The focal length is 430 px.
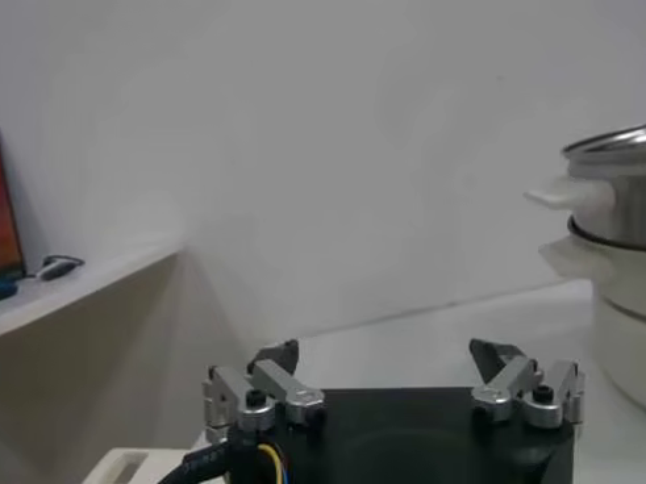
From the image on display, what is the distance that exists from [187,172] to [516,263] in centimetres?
54.9

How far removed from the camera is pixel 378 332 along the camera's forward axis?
2.223 ft

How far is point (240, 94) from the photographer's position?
26.94 inches

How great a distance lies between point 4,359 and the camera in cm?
87.6

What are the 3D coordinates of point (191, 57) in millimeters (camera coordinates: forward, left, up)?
(687, 201, 284)

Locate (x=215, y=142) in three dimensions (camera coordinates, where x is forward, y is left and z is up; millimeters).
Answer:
(708, 170, 158)

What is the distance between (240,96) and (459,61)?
1.102 feet

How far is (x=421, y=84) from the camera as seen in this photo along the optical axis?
62.9cm

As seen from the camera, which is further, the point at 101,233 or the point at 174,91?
the point at 101,233

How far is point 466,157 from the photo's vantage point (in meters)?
0.64

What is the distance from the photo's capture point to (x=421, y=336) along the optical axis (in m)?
0.62

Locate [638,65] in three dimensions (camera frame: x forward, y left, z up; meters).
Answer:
(0.567, -0.445, 0.250)

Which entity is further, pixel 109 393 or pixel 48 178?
pixel 109 393

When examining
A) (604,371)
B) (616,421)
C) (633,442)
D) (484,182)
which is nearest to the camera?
(633,442)

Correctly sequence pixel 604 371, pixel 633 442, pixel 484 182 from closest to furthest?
1. pixel 633 442
2. pixel 604 371
3. pixel 484 182

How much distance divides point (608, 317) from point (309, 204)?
1.496 ft

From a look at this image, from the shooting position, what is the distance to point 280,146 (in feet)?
2.26

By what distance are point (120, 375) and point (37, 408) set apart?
0.661 ft

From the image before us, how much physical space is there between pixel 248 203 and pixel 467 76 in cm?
39.1

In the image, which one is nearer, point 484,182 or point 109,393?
point 484,182

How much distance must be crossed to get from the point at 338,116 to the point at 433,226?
22.5cm

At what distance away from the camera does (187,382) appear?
2.671ft

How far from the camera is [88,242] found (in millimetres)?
788
